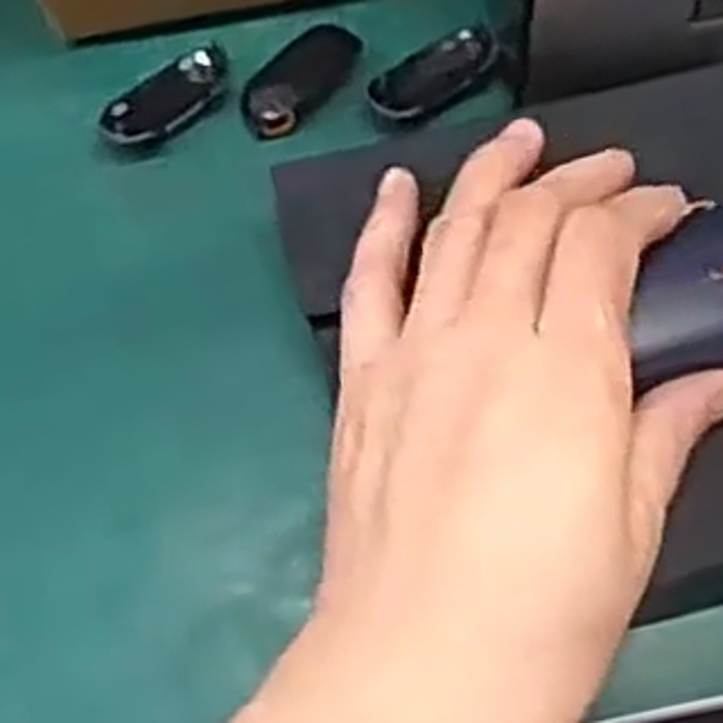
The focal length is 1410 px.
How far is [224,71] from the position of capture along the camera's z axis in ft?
1.393

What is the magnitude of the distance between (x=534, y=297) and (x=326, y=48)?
145 millimetres

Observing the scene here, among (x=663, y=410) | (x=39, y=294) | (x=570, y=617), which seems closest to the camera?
(x=570, y=617)

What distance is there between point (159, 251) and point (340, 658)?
152 mm

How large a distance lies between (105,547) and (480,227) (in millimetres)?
138

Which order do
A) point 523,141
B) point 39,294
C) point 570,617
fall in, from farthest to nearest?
point 39,294 → point 523,141 → point 570,617

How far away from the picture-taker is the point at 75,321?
1.340 feet

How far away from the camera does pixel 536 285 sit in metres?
0.321

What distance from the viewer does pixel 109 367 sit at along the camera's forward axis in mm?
403

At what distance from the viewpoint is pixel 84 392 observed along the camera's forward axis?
0.403m

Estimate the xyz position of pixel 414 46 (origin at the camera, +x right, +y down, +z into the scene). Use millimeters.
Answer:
(16, -98, 431)

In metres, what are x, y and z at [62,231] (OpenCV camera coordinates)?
(-0.087, -0.038, 0.415)

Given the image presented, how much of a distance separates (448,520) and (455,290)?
5.7 cm

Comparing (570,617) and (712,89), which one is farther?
(712,89)

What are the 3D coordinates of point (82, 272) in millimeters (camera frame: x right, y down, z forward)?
(-80, -26, 412)

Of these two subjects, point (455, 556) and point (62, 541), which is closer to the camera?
point (455, 556)

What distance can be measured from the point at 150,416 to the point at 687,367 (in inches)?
5.88

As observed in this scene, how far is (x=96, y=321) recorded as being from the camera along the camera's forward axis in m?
0.408

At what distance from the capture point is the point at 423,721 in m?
0.296

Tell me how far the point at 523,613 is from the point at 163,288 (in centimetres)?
15.9

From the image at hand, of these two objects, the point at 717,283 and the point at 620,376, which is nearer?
the point at 620,376

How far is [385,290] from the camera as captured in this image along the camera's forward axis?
348mm

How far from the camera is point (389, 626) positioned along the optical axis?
30.2 centimetres
